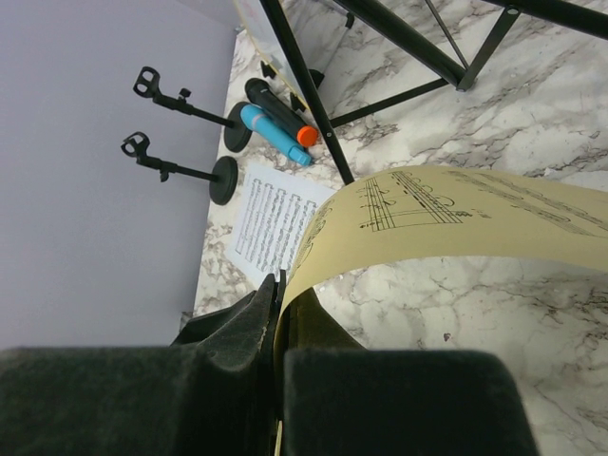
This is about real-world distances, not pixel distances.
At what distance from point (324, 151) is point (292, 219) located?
126mm

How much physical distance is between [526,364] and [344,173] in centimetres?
25.5

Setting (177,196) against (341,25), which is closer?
(341,25)

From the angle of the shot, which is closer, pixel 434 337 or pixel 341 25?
pixel 434 337

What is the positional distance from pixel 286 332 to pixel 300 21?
736 mm

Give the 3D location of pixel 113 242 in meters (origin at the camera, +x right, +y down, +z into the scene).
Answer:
(-0.431, 0.027, 0.824)

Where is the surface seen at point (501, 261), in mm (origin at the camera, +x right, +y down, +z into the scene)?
(186, 30, 354)

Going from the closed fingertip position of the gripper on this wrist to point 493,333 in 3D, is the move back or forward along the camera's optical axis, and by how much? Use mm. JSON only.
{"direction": "forward", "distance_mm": 202}

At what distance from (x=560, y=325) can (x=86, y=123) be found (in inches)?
34.60

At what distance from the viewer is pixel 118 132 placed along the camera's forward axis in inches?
32.12

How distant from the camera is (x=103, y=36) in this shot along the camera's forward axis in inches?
30.99

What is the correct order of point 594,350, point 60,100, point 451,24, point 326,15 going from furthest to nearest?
point 60,100 → point 326,15 → point 451,24 → point 594,350

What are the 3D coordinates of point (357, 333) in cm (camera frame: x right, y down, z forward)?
(6.6, 13.4, 48.4)

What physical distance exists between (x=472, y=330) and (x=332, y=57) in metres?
0.47

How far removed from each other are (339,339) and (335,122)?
318 mm

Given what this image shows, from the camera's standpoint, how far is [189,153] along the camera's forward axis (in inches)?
36.06

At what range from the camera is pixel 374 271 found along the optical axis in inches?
18.76

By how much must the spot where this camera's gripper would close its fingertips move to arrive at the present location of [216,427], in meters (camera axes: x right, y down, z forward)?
(-0.006, 0.006, -0.102)

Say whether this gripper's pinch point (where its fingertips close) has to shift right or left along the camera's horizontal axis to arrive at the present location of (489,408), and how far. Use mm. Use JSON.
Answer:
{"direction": "right", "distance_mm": 21}

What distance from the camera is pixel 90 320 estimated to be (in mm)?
807

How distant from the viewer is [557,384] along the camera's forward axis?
0.31 metres

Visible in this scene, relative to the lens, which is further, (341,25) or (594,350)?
(341,25)

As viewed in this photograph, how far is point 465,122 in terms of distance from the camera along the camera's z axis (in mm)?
403

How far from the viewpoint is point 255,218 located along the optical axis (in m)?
0.72

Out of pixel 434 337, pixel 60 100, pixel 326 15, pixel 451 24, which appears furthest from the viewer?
pixel 60 100

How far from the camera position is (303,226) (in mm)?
602

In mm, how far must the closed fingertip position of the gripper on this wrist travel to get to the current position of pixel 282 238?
495
